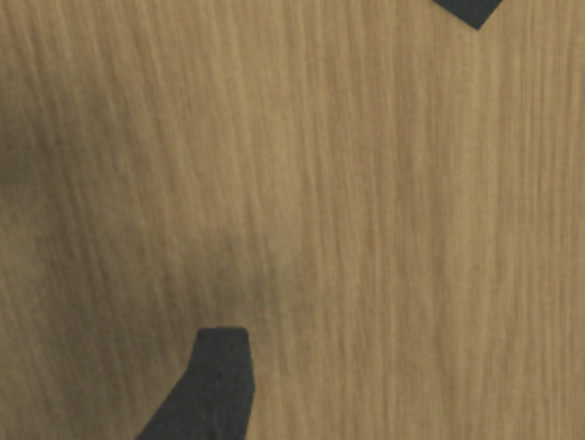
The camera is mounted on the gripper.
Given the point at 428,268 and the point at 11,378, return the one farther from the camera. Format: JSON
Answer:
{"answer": "point at 11,378"}
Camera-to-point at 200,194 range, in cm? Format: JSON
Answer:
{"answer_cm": 45.0}
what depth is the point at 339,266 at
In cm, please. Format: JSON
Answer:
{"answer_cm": 46.2}
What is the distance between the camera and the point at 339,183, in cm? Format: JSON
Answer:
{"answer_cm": 43.8}
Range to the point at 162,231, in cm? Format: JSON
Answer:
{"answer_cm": 46.4}
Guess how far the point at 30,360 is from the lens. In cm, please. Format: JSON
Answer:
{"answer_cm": 51.7}
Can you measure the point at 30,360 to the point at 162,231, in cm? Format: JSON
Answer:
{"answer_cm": 10.2}
